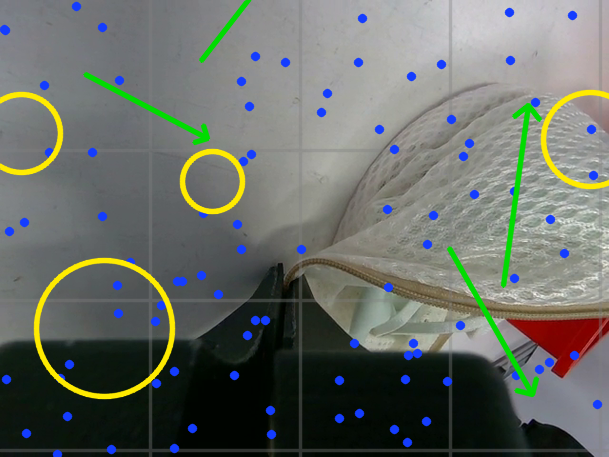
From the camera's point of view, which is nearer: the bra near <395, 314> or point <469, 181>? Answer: point <469, 181>
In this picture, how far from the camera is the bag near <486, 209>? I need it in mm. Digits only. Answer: 135
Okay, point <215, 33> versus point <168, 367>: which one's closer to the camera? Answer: point <168, 367>
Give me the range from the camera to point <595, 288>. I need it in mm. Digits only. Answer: 124
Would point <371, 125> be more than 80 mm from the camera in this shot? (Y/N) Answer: Y.
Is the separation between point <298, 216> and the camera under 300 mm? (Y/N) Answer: Y.
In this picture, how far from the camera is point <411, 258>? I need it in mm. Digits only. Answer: 131
